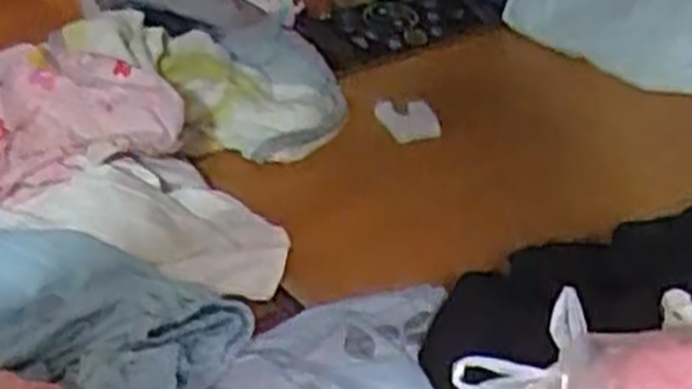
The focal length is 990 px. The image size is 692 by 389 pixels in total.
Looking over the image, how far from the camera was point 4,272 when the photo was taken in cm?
103.0

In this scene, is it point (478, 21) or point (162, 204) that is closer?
point (162, 204)

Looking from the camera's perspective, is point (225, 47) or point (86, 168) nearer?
point (86, 168)

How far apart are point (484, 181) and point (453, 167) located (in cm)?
4.4

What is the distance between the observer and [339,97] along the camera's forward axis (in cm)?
149.7

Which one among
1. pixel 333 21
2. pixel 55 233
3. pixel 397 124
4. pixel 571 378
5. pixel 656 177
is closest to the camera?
pixel 571 378

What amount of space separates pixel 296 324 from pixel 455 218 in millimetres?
368

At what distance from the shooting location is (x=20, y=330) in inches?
39.49

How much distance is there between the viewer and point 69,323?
1.016 meters

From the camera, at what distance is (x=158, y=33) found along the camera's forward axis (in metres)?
1.359

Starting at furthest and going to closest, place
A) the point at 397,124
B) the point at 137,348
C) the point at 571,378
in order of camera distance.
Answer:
1. the point at 397,124
2. the point at 137,348
3. the point at 571,378

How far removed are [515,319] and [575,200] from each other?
1.256 ft

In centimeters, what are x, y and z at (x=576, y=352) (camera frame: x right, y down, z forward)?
(13.6, 9.3, 57.9)

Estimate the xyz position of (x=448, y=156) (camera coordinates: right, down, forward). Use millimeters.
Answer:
(135, -50, 1311)

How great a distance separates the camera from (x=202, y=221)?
1.188m

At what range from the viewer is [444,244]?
4.306ft

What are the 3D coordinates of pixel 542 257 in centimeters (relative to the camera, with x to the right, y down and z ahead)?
(18.6, 6.0, 93.8)

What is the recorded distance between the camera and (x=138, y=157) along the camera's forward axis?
123.5 cm

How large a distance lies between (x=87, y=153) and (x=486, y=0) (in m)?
0.928

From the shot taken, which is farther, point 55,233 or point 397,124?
point 397,124

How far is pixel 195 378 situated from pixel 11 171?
391 millimetres

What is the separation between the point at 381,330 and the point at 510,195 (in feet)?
1.359

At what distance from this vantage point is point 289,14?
1.938 metres
